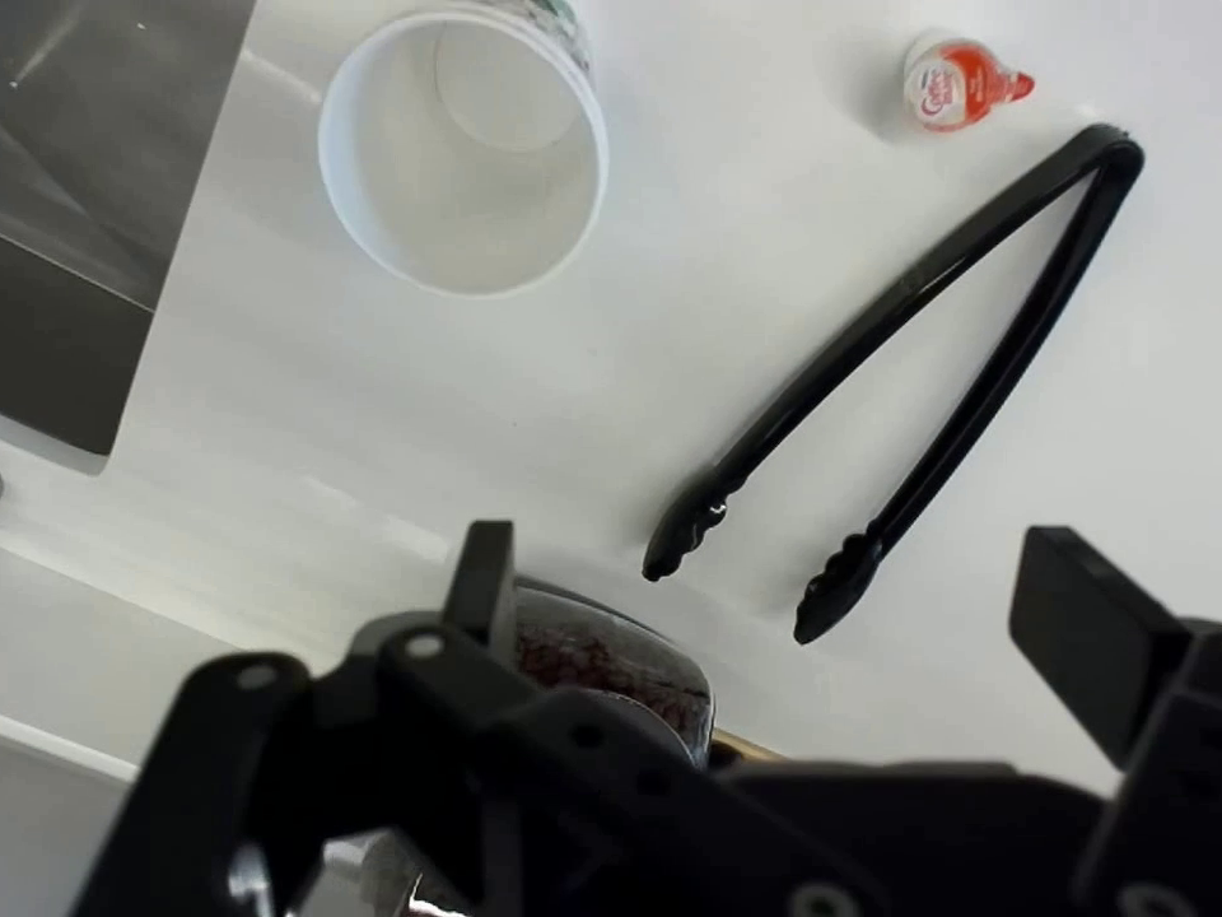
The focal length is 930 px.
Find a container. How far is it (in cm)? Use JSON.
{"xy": [603, 650], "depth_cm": 50.2}
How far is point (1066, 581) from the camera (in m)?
0.14
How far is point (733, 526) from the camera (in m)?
0.53
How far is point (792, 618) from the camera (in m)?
0.57
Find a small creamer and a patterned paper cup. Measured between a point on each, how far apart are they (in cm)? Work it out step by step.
Small creamer: pixel (954, 87), depth ≈ 34.9 cm
Patterned paper cup: pixel (463, 153), depth ≈ 37.1 cm
Gap in the image plane ≈ 18.7 cm
Depth gap = 37.1 - 34.9 = 2.2 cm
Straight-line distance = sqrt(gap in the image plane^2 + depth gap^2) = sqrt(18.7^2 + 2.2^2) = 18.8 cm
